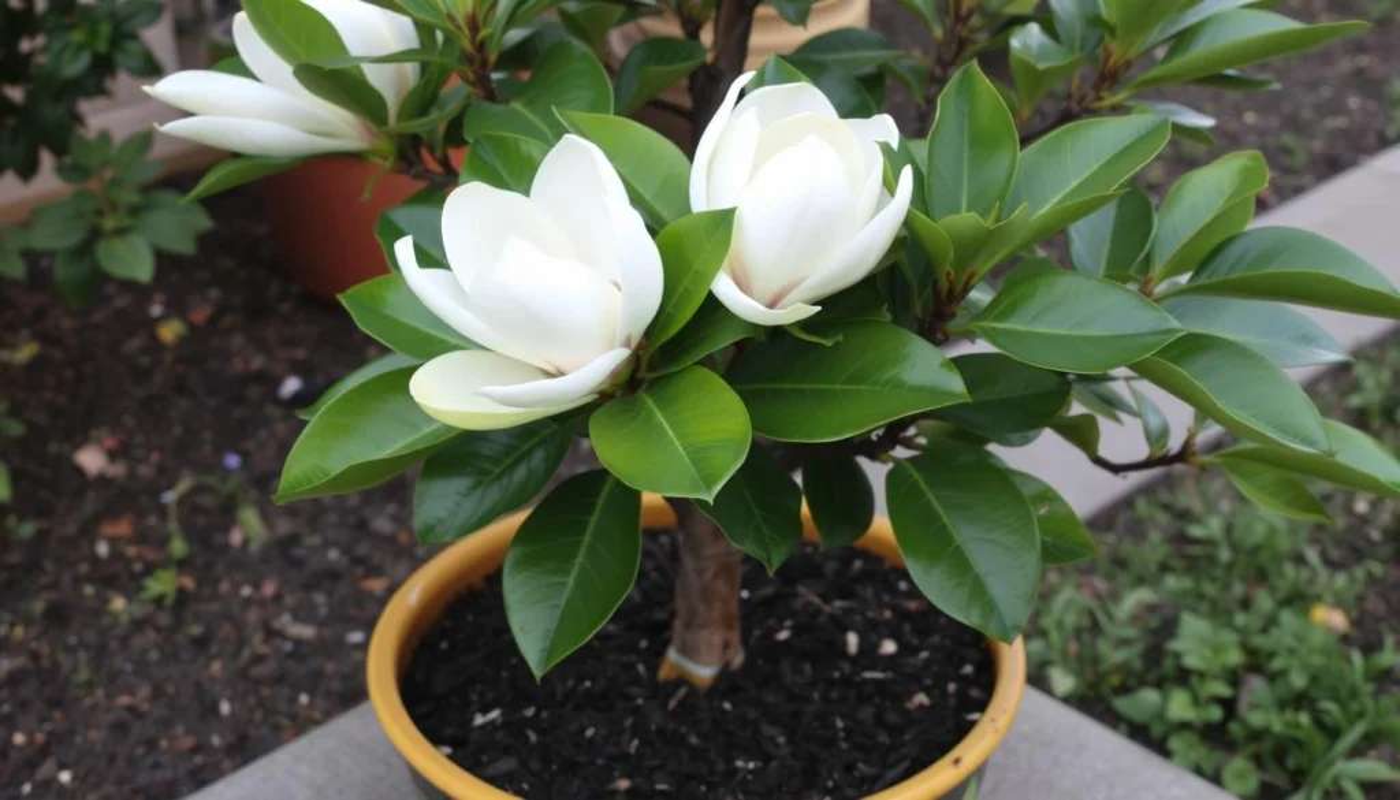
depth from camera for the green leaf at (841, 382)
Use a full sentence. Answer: The image puts the green leaf at (841, 382) at a depth of 82.4 centimeters.
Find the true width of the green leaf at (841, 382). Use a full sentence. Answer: The real-world width of the green leaf at (841, 382) is close to 4.4 centimeters.
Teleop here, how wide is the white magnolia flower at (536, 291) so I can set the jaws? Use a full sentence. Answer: The white magnolia flower at (536, 291) is roughly 11.9 centimeters across.
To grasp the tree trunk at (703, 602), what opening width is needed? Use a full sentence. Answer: The span of the tree trunk at (703, 602) from edge to edge is 3.4 centimeters.
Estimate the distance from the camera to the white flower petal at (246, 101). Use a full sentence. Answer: The image puts the white flower petal at (246, 101) at a depth of 92.2 centimeters.
